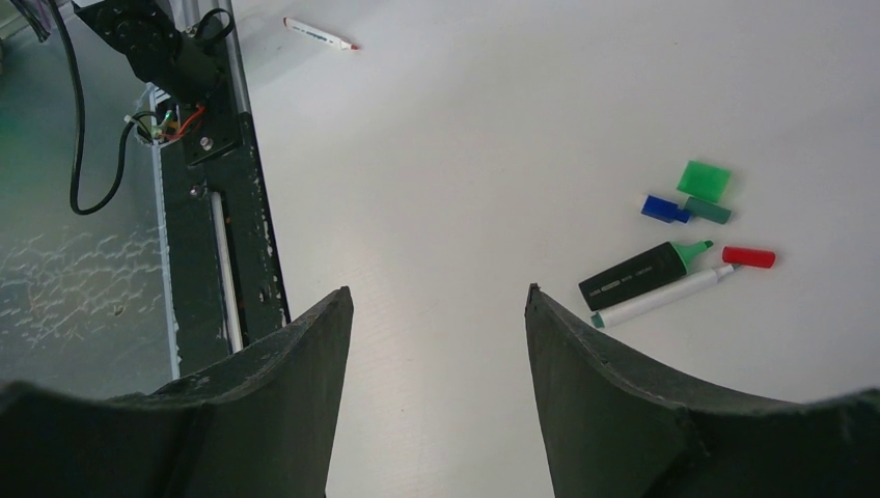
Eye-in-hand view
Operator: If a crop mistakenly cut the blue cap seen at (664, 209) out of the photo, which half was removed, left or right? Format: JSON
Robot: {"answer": "right"}
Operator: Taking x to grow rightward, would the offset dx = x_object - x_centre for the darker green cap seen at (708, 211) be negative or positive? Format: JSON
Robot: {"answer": "positive"}
